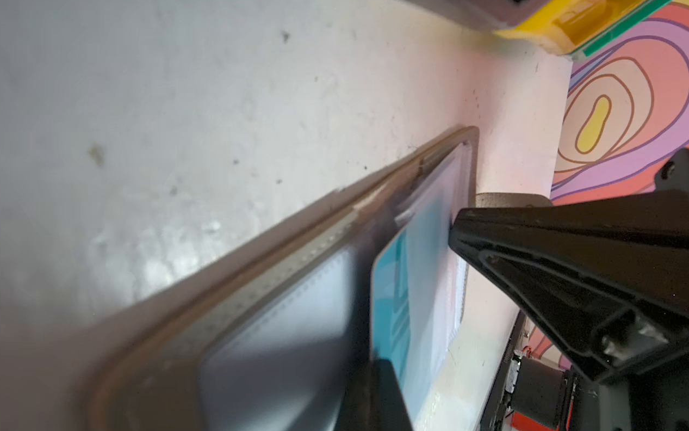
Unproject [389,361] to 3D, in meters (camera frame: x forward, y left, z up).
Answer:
(0.093, -0.011, -0.033)

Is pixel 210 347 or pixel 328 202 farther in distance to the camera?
pixel 328 202

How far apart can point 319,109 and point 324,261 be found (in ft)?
0.10

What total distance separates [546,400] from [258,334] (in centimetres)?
47.0

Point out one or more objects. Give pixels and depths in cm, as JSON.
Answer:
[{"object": "light blue credit card", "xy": [390, 300], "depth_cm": 10.4}]

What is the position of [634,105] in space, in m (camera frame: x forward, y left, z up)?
(0.532, -0.459, 0.162)

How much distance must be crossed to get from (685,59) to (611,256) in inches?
23.24

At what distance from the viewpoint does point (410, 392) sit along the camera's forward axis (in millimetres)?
136

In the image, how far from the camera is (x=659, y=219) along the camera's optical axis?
0.12 meters

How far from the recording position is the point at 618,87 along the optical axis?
535 mm

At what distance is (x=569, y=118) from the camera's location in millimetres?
593

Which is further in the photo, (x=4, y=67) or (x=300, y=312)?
(x=300, y=312)

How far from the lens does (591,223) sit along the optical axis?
0.397 feet

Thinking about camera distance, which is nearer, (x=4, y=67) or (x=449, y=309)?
(x=4, y=67)

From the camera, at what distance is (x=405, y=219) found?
0.359ft

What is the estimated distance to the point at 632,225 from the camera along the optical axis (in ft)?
0.38

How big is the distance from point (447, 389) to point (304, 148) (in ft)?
0.70

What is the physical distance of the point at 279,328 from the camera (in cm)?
7.7
